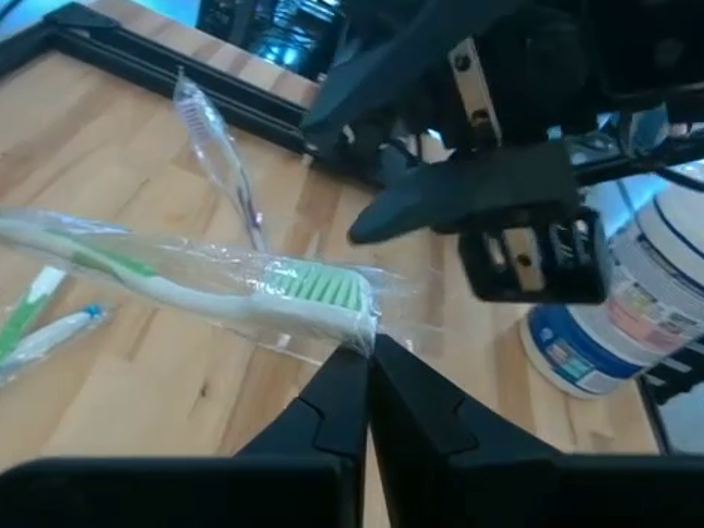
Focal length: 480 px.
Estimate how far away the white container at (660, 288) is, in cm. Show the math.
True size ≈ 10.4 cm
Opposite edges: (623, 227), (692, 341)
Apparent size = √((692 − 623)² + (341 − 227)²) = 133 px
Depth = focal length × true size / apparent size = 480 × 10.4 / 133 = 37.5 cm
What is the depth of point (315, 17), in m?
2.320
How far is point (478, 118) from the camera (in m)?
0.174
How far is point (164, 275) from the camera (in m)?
0.119
